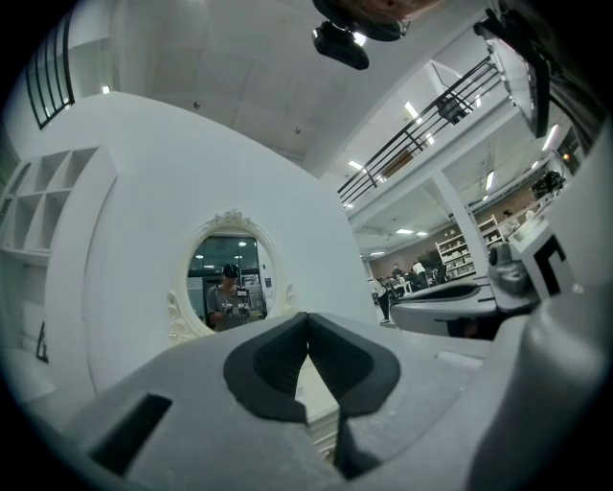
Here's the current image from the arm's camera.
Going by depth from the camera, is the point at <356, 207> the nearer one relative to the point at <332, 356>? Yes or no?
no
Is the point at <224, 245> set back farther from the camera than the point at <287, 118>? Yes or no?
no
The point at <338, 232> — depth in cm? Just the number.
123.7
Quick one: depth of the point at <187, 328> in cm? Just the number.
45.7
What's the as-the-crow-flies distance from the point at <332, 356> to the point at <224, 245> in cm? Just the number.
80.3
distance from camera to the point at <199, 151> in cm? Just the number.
80.3
